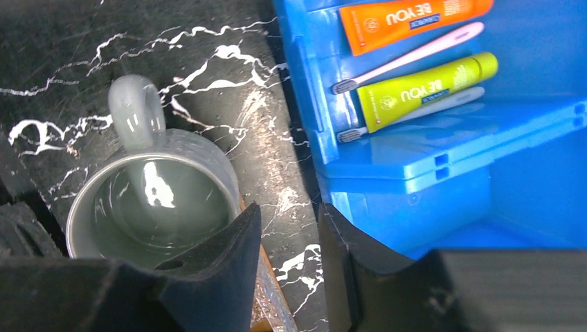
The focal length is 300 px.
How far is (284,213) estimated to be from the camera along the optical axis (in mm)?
308

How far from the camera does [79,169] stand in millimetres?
249

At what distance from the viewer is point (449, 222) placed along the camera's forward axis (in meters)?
0.366

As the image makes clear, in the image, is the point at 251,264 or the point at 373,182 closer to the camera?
the point at 251,264

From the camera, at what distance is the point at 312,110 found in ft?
0.789

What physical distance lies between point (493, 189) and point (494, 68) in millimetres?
151

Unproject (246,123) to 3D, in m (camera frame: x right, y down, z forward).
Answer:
(-0.044, -0.042, 0.279)

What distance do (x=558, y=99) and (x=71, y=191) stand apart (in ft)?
1.386

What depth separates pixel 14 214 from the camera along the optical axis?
0.244m

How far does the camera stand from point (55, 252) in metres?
0.257

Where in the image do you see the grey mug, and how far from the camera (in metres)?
(152, 200), 0.242 metres

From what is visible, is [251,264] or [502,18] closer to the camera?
[251,264]

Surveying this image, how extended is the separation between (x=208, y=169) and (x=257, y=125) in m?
0.124

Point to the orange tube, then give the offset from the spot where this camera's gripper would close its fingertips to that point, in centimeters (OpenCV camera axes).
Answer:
(409, 23), offset (11.4, -15.1, 12.4)

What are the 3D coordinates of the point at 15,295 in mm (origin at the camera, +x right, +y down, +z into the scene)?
(-30, 13, 32)

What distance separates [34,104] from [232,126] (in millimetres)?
153

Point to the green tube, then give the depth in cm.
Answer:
[423, 86], 29.1 cm

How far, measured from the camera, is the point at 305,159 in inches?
11.88

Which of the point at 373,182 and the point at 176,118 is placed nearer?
the point at 373,182

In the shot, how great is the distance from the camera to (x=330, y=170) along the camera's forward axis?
0.807ft
